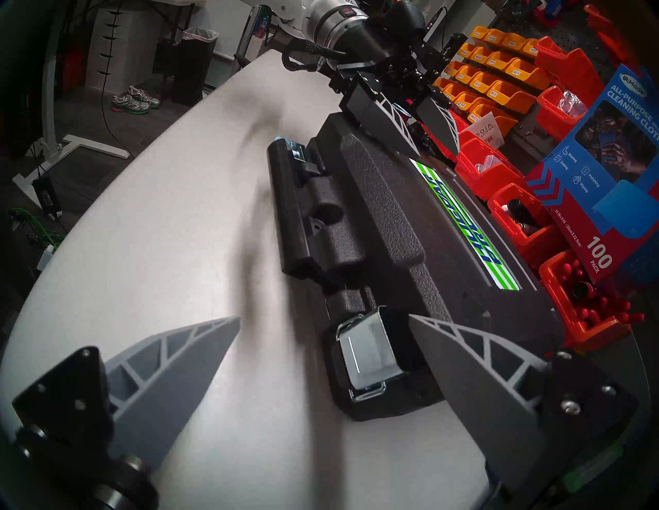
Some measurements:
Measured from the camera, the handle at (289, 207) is 160 millimetres away.
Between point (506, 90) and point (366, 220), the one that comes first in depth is point (366, 220).
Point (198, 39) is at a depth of 1558 millimetres.
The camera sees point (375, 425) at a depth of 175 millimetres.
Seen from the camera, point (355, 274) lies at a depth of 159 millimetres.
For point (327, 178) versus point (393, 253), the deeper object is point (327, 178).
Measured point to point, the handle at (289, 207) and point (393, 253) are 71 millimetres apart.
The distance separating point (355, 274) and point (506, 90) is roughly 719 millimetres.
